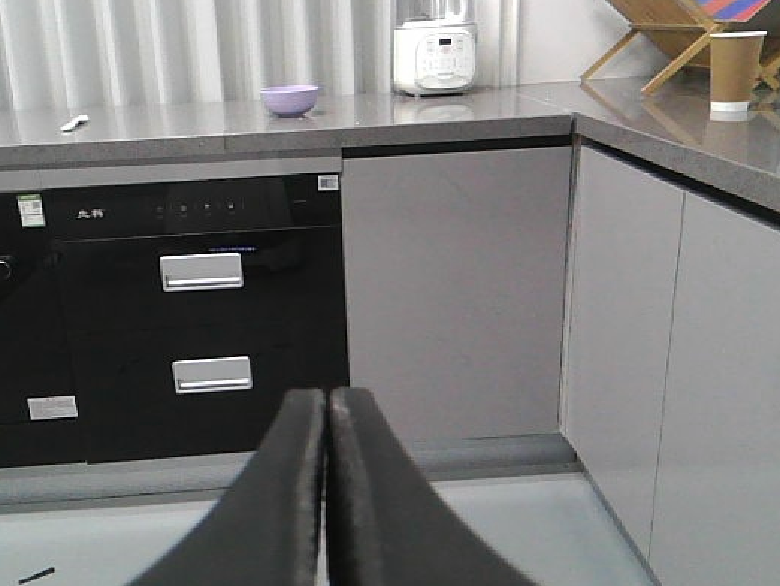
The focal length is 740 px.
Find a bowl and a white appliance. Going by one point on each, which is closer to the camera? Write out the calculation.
Bowl: at (289, 100), depth ≈ 156.8 cm
White appliance: at (434, 20), depth ≈ 184.8 cm
Compare the depths: 156.8 < 184.8
Closer to the camera: bowl
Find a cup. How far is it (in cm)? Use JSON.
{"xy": [734, 72], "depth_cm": 128.2}
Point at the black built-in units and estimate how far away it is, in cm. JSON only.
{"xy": [197, 311], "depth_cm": 154.2}
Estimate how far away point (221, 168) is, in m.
1.447
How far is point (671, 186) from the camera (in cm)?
108.5
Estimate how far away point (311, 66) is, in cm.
199.9
